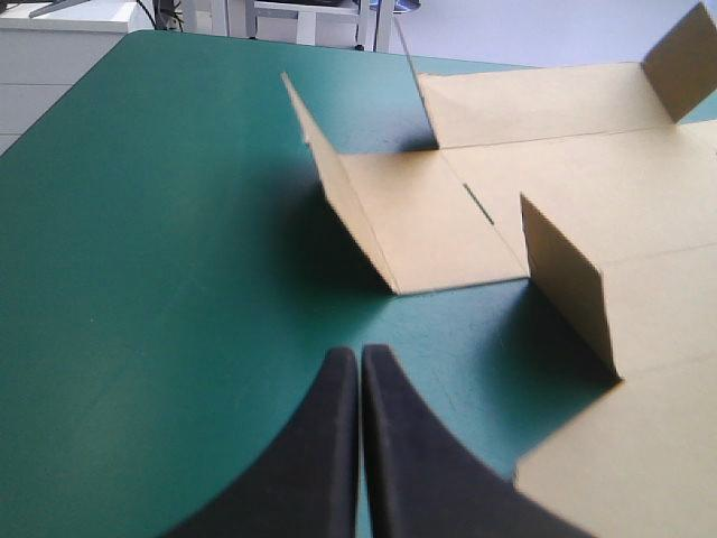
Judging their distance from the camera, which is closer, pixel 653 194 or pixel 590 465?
pixel 590 465

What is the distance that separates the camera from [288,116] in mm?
580

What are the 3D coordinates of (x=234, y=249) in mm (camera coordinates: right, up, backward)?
(-89, -6, -414)

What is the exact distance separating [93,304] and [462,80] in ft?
1.46

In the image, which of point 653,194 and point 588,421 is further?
point 653,194

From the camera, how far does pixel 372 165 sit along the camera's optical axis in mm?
518

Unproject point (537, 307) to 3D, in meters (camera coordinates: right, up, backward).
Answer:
(0.129, -0.047, -0.391)

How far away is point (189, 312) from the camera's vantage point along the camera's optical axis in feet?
1.19

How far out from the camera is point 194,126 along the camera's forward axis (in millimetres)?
548

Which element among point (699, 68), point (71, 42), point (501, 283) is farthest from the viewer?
point (71, 42)

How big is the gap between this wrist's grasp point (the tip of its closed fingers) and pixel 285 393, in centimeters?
21.4

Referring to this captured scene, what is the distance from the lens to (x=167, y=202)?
1.484 feet

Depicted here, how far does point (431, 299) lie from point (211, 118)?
0.31 metres

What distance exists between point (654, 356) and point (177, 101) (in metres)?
0.49

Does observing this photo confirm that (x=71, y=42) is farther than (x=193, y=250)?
Yes

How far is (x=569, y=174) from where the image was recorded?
0.53m

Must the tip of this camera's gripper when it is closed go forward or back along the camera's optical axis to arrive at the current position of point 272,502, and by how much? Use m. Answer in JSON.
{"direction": "back", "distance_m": 0.055}

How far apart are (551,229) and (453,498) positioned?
324 mm

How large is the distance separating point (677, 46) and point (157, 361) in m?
0.60

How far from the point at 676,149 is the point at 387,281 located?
0.39 meters

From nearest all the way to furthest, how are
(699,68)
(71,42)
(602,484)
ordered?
(602,484), (699,68), (71,42)

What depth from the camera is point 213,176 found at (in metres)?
0.48

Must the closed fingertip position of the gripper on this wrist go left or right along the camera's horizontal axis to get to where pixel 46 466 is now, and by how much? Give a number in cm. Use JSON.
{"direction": "left", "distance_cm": 15.5}

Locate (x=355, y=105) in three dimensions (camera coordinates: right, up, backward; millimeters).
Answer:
(2, 149, -607)

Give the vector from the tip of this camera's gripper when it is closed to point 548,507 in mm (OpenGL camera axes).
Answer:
(97, -103, -164)

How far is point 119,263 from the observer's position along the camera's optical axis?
0.39m

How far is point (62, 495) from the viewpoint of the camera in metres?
0.27
